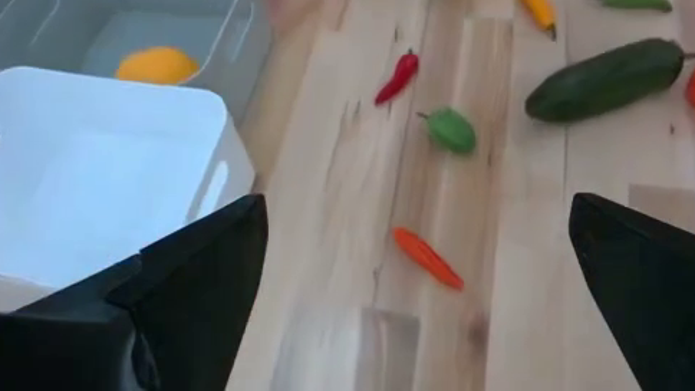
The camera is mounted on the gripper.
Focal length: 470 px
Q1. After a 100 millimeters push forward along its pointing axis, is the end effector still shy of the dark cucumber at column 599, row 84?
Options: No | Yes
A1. Yes

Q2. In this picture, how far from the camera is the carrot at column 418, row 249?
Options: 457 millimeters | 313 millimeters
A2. 313 millimeters

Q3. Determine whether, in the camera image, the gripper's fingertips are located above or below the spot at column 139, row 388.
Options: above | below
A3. above

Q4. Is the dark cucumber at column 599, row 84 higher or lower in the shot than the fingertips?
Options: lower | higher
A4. higher

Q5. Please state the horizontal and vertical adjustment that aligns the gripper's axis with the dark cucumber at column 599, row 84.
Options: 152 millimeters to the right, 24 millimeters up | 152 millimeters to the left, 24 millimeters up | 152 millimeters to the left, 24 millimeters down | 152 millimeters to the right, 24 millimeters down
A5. 152 millimeters to the right, 24 millimeters down

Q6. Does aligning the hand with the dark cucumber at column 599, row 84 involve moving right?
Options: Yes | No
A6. Yes

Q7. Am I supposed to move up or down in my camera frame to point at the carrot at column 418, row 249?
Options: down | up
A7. down

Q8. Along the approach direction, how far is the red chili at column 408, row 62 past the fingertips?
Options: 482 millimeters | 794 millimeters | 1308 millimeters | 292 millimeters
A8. 292 millimeters

